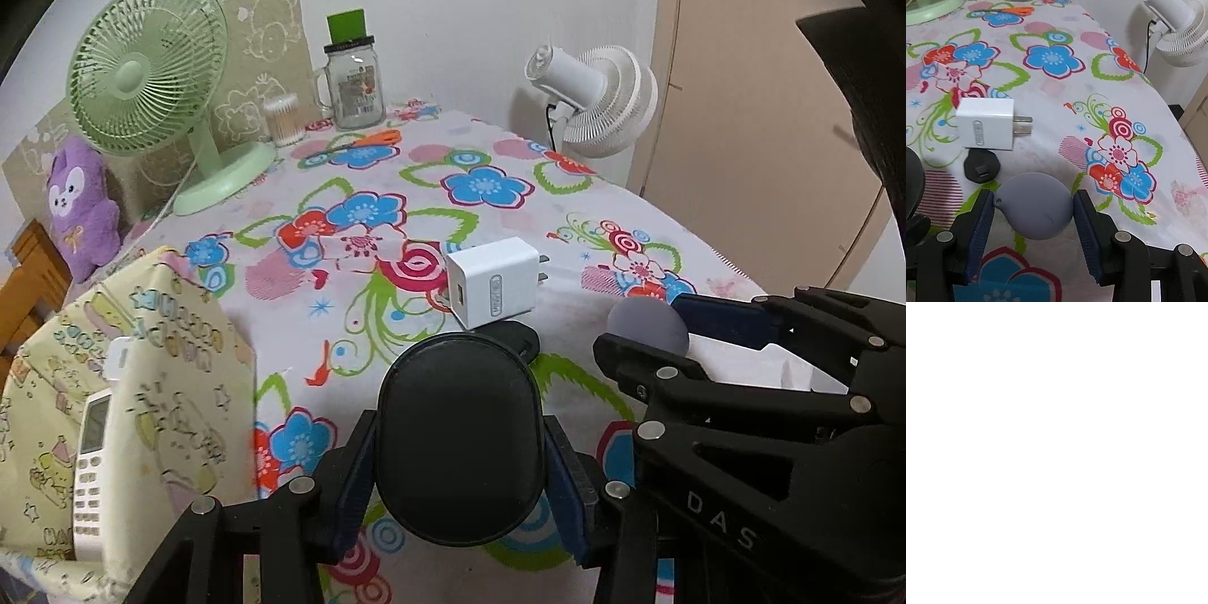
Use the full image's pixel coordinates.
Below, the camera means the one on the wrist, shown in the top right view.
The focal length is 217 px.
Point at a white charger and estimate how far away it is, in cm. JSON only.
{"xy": [987, 129], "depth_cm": 16.8}
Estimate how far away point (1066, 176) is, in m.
0.174
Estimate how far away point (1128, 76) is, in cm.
25.8
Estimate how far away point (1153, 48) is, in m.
0.562
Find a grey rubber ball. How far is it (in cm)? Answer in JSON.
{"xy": [1036, 206], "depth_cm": 11.1}
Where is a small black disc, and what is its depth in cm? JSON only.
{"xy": [981, 169], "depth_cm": 17.2}
